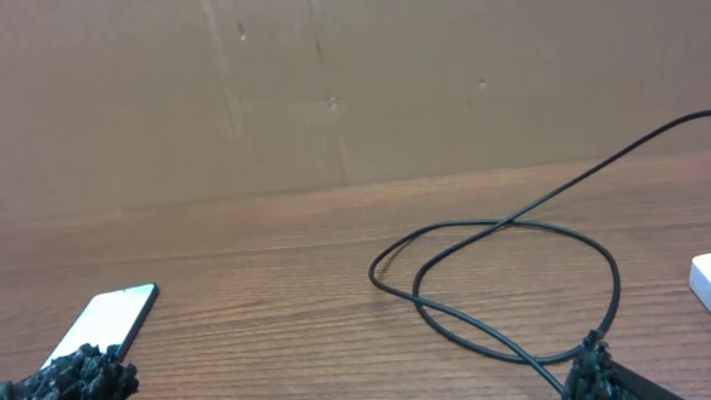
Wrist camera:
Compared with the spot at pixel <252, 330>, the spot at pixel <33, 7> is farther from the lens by 23.1 cm.
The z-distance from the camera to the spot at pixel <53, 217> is 78.9 cm.
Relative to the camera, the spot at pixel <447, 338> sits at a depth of 35.5 cm.
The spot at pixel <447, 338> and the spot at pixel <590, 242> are 17.4 cm apart.
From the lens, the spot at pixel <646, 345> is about 31.4 cm away.
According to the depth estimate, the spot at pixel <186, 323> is 43.4 cm from the camera.
